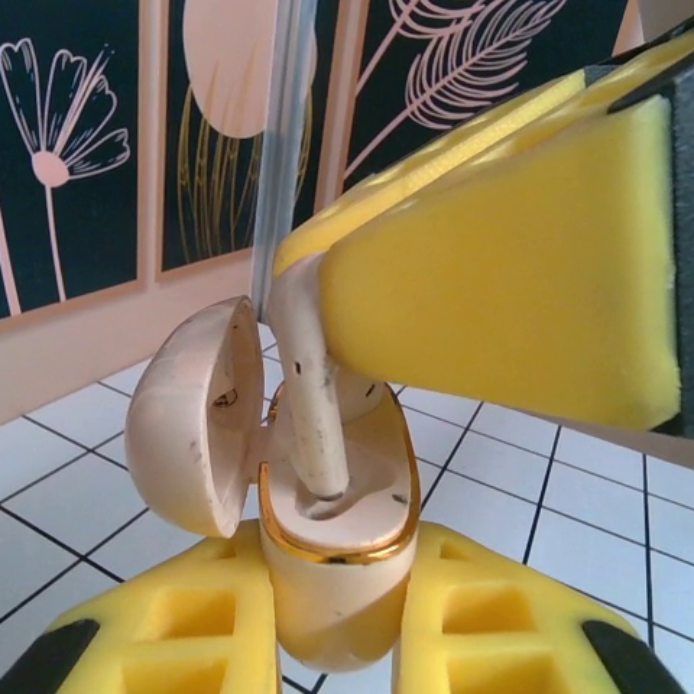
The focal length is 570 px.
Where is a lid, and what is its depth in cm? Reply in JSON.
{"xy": [195, 408], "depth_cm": 7.4}
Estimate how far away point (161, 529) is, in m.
0.47
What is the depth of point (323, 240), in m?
0.08
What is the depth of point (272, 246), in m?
0.90
